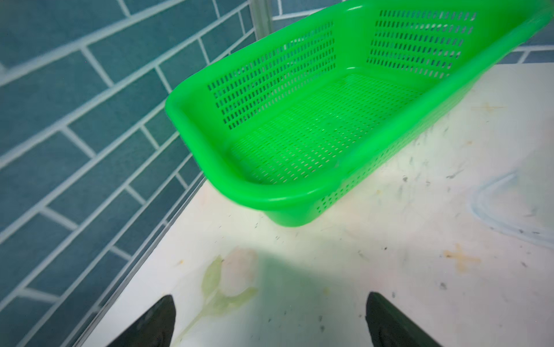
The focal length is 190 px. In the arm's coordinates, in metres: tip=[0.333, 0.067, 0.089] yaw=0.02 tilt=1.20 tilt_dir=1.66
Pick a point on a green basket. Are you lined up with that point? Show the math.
Green basket: pixel (270, 198)
Where the gripper would land, going straight down: (286, 329)
Error right in the picture ≈ 0.003 m
Error up in the picture ≈ 0.046 m
Picture right, in the arm's axes = (cos(yaw), sin(yaw)) = (cos(0.02), sin(0.02)) = (1.000, 0.020)
Picture up, in the arm's axes = (-sin(yaw), cos(yaw)) = (-0.020, 1.000)
Move = error right × picture right + error up × picture up = 0.003 × (1.000, 0.020) + 0.046 × (-0.020, 1.000) = (0.002, 0.046) m
Target = tip + move = (0.333, 0.067) + (0.002, 0.046) = (0.335, 0.113) m
Distance to move = √(0.002² + 0.046²) = 0.046 m
Lined up (within 0.02 m)? 0.046 ≥ 0.02, so no
